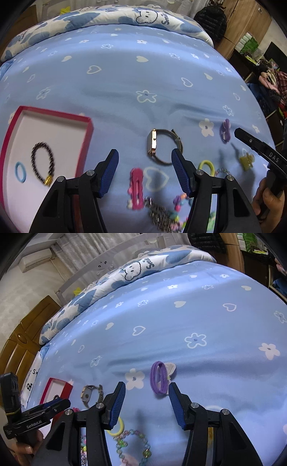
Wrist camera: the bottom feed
**Question:** depth of the spot at x=182, y=319
Report lengths in cm.
**Answer:** 23.7 cm.

**Question:** What is the depth value of the spot at x=72, y=412? Report lengths in cm.
**Answer:** 6.3 cm.

**Question:** Compared with the spot at x=184, y=350, is the spot at x=133, y=352 closer to the camera?
**Answer:** No.

**Question:** distance from camera to the spot at x=145, y=435? Report lengths in cm.
**Answer:** 12.6 cm.

**Question:** distance the spot at x=150, y=296 and the spot at x=145, y=435
Report lengths in cm.
**Answer:** 42.6 cm.

**Question:** What's the depth of the spot at x=220, y=373 in this frame? Report lengths in cm.
**Answer:** 13.2 cm.

**Question:** Give me the range from the camera to the spot at x=150, y=296. Report lengths in cm.
**Answer:** 38.2 cm.

